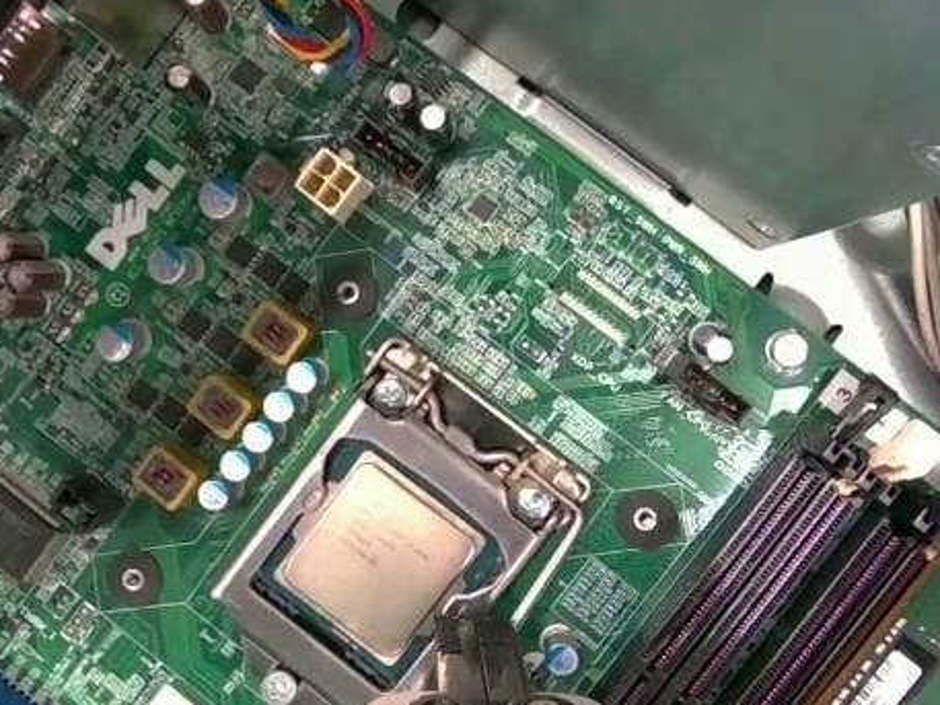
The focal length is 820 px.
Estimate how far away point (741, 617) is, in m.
0.160
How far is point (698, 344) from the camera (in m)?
0.156
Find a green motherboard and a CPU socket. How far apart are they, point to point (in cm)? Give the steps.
Green motherboard: at (492, 257), depth ≈ 16.6 cm
CPU socket: at (404, 529), depth ≈ 16.1 cm
Offset in the image plane ≈ 5.7 cm
Depth offset = 16.6 − 16.1 = 0.5 cm
Total distance = √(offset in the image plane² + depth offset²) = √(5.7² + 0.5²) = 5.7 cm
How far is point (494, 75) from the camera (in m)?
0.175
